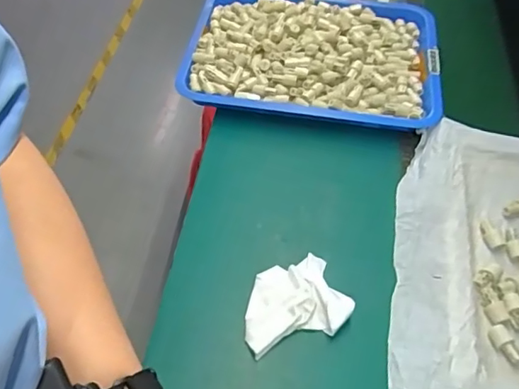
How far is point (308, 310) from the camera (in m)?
0.643
